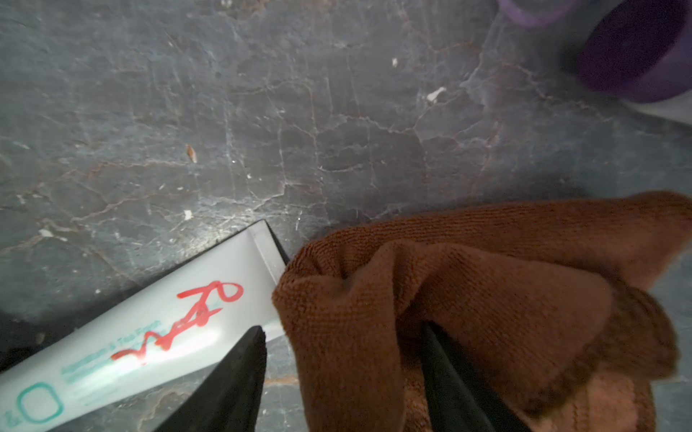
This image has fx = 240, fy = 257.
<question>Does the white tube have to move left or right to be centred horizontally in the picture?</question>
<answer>right</answer>
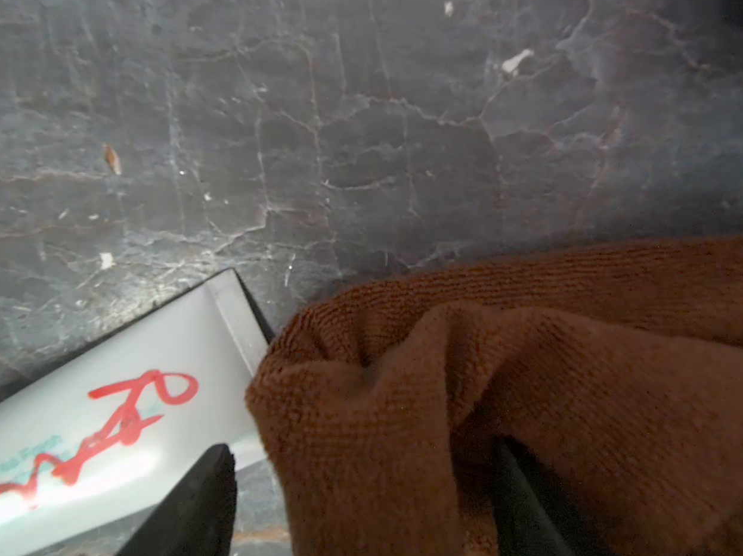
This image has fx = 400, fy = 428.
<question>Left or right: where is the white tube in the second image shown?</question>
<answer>left</answer>
